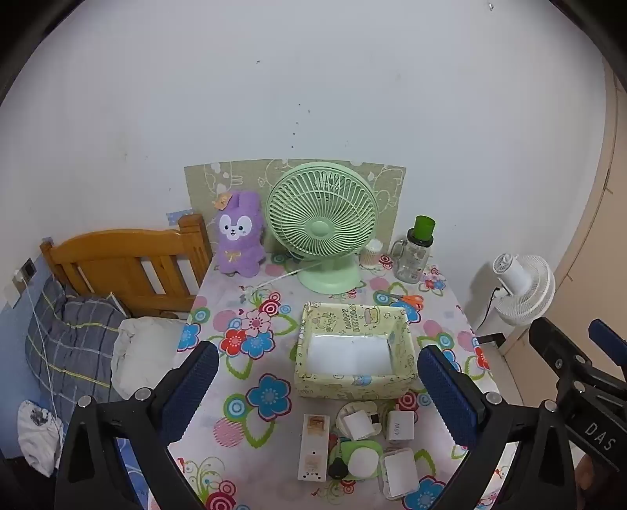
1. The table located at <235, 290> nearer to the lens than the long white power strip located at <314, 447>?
No
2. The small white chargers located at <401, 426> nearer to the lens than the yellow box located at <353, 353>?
Yes
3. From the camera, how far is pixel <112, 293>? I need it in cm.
Depth: 74.0 cm.
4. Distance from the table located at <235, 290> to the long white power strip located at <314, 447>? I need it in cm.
approx 42.6 cm
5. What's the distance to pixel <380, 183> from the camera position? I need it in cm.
The camera is 60.7 cm from pixel <380, 183>.
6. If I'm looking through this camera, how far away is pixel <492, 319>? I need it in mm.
Maybe 1115 mm.
